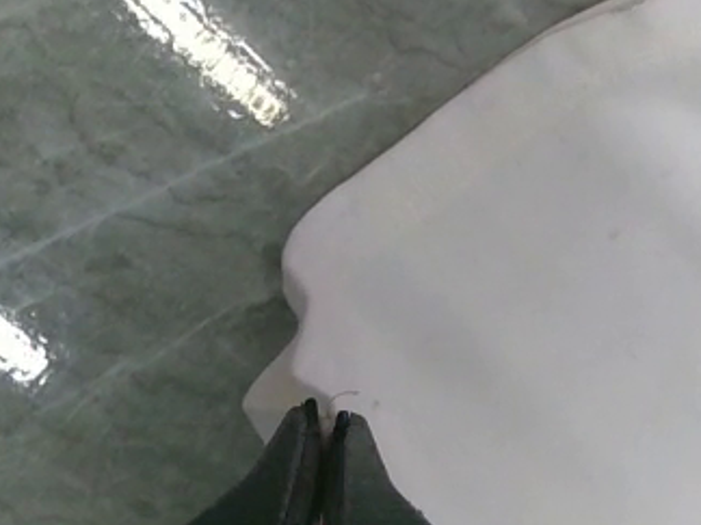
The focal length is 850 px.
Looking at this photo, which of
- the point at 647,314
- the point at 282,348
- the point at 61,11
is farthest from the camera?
the point at 647,314

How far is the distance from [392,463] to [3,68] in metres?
0.143

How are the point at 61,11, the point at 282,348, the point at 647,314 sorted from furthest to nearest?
the point at 647,314, the point at 282,348, the point at 61,11

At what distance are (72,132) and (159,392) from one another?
69 millimetres

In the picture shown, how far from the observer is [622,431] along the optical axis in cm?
25.3

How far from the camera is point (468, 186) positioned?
232 millimetres

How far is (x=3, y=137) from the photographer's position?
205 mm

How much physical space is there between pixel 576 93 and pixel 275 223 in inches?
3.53

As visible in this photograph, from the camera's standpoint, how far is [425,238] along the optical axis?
23.1 centimetres

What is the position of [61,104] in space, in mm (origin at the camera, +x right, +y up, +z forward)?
(-69, 37, 207)

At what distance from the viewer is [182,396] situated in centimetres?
22.3

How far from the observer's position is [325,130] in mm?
222

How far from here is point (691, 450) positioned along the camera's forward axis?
10.25 inches

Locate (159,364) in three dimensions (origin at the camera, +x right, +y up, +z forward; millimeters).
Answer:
(-50, -27, 221)

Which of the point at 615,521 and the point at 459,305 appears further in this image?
the point at 615,521

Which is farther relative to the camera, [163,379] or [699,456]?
[699,456]

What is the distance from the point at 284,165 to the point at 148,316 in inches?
2.06

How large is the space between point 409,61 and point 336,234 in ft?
0.160

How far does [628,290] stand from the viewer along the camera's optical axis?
0.809 feet

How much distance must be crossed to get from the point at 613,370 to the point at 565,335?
0.020 metres

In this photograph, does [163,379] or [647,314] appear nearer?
[163,379]

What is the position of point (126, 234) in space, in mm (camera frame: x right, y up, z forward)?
(-56, 7, 214)

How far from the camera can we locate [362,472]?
0.110 m
